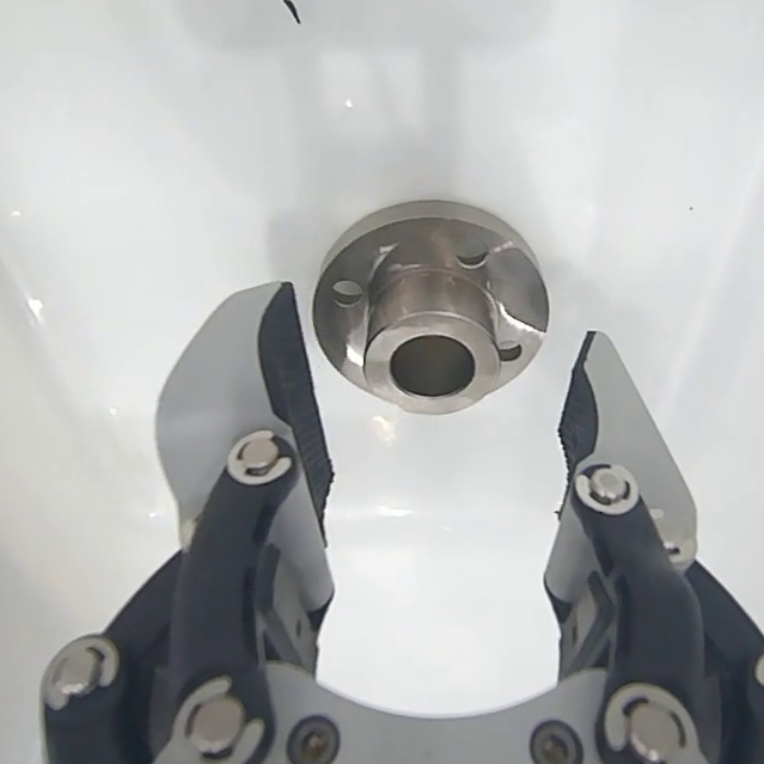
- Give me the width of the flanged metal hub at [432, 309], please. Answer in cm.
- 5.4 centimetres.
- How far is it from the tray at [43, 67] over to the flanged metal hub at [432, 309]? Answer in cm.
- 8.9 centimetres.
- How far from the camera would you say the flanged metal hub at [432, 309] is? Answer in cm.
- 12.3 centimetres.
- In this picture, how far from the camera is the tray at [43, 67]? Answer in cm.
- 10.6 centimetres.
